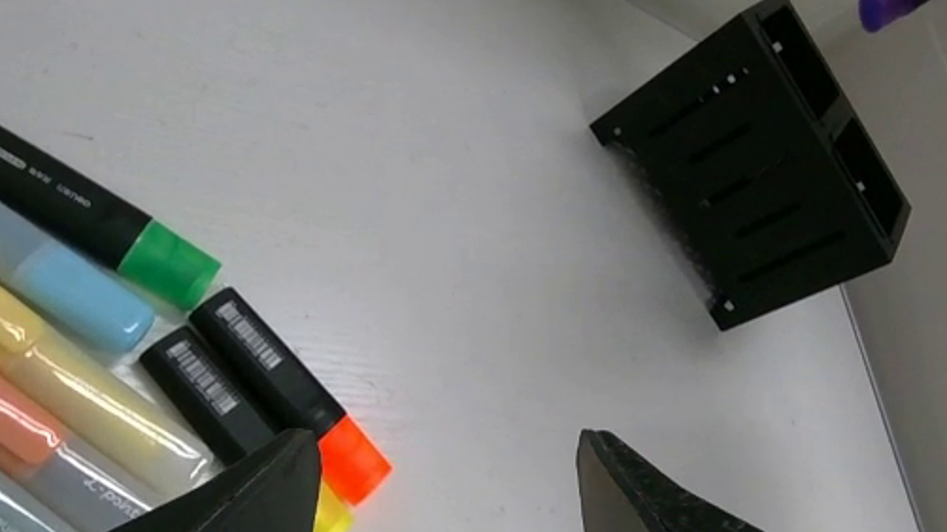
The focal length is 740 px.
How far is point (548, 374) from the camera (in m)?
0.428
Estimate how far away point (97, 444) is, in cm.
25.7
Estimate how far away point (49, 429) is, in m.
0.243
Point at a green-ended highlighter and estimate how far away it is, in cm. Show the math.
Location: (36, 183)
Endpoints: (57, 234), (90, 179)
Size in pixels = √((90 − 57)² + (234 − 179)²) = 64 px
True size ≈ 2.4 cm
Distance from the camera = focal length × true size / size in pixels = 740 × 2.4 / 64 = 27.8 cm
